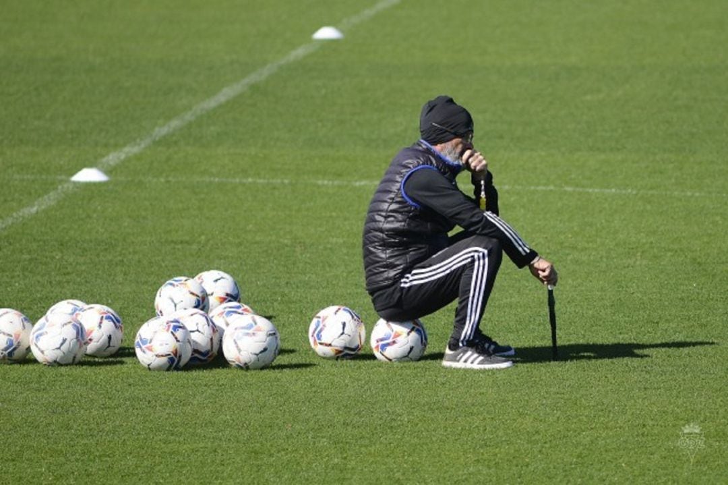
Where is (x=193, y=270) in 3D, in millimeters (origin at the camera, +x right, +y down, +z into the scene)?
(-1564, 254, 24953)

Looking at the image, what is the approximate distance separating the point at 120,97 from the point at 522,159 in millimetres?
8102

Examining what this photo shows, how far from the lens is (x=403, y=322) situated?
19.1 m

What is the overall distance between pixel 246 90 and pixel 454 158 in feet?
70.5

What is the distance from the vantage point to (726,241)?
26.3 m

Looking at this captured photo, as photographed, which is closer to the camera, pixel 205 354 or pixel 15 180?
pixel 205 354

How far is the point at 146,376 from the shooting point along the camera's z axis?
1847 cm

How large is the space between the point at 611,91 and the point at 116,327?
20.7 m

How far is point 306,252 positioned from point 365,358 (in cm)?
698

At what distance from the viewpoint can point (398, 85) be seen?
1593 inches

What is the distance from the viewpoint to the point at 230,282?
21.9m

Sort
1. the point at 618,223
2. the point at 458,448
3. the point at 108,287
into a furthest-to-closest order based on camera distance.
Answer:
the point at 618,223, the point at 108,287, the point at 458,448

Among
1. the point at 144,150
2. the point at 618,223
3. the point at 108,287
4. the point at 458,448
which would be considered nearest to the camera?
the point at 458,448

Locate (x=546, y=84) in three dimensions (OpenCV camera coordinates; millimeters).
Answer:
(2702, -2338, 40250)

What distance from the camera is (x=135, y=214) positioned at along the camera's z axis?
29172mm

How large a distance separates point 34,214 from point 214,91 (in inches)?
443

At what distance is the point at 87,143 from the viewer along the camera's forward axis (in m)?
35.2

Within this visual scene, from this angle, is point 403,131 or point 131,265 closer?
point 131,265

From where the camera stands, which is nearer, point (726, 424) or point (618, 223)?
point (726, 424)

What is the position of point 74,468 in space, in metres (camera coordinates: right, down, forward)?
(-1.60, 1.25, 15.05)

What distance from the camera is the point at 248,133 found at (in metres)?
36.1

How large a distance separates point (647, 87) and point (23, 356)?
21484 millimetres

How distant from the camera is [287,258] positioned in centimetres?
2584
